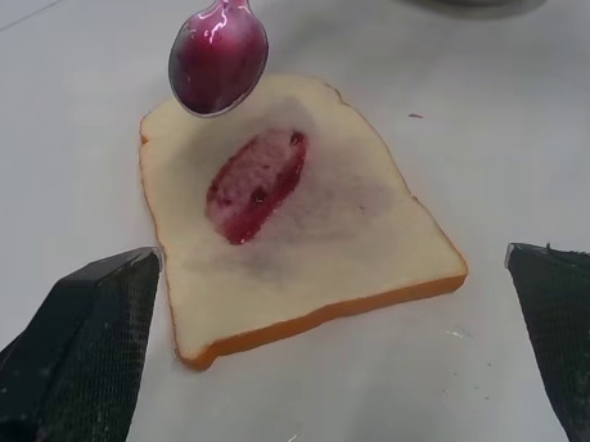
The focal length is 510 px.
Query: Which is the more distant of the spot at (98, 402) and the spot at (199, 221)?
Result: That's the spot at (199, 221).
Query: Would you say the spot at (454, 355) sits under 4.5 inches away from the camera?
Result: No
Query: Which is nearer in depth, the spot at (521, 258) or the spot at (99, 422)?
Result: The spot at (99, 422) is closest.
